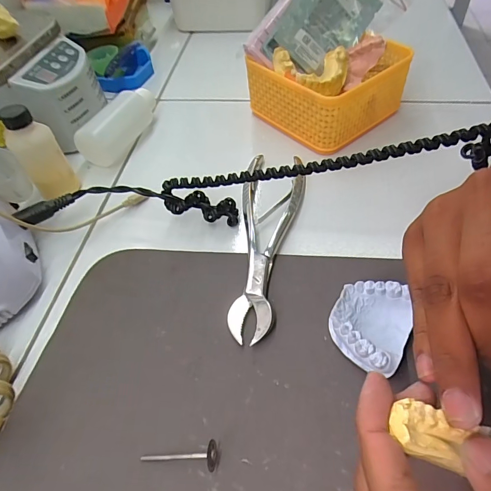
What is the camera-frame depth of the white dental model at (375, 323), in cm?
24.9
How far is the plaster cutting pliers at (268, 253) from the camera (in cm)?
30.6
